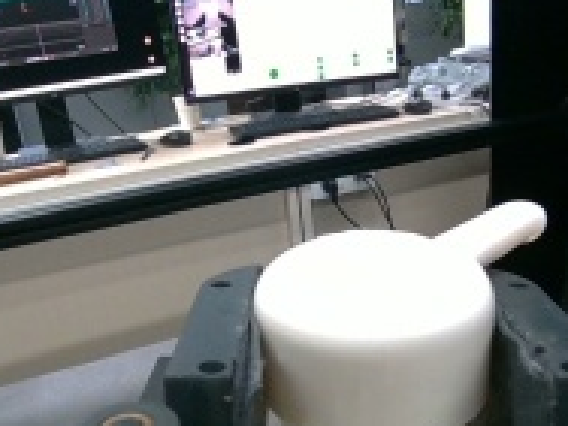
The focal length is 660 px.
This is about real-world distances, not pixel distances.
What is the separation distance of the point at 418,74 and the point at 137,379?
4.183ft

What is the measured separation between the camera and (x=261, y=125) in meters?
1.73

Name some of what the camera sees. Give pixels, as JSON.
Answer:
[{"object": "spout", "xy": [493, 231]}]

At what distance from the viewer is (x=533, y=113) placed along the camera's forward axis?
4.106ft

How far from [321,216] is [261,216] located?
15.1cm

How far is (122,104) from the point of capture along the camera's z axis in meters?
2.41

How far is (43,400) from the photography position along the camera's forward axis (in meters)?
2.00

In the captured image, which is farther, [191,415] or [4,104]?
[4,104]

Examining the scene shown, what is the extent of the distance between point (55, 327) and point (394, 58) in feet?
3.74

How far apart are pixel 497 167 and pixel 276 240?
1.849 ft

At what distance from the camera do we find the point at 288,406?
9.0cm

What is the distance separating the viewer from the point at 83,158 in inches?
63.46

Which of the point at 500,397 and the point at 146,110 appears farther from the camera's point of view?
the point at 146,110

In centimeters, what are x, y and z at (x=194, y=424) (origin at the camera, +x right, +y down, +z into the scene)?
(-1.1, 2.5, 7.6)

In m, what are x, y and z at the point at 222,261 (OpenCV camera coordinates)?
(-0.147, 0.118, 1.582)

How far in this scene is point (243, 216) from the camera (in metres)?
1.57

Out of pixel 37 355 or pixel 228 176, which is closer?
pixel 228 176

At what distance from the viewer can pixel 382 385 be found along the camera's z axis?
8.3 cm
